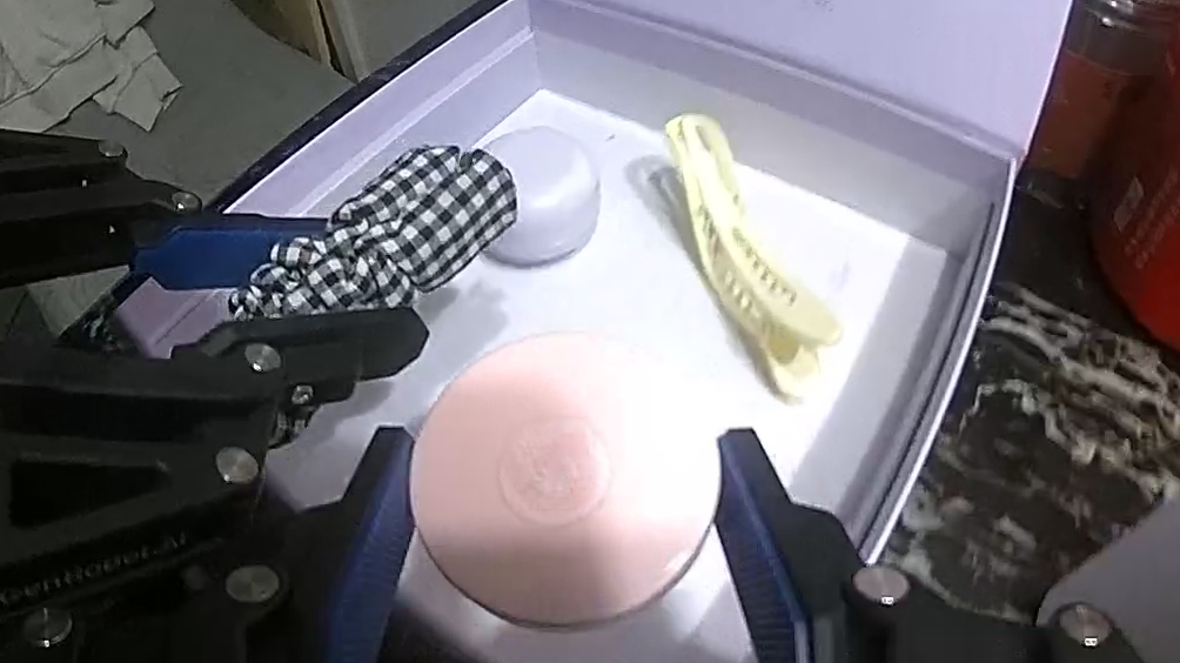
In the real world, how wide is the round pink case? Measure in centimeters. Reply in plain English. To fit around the round pink case, the fingers should spread 4.8 cm.
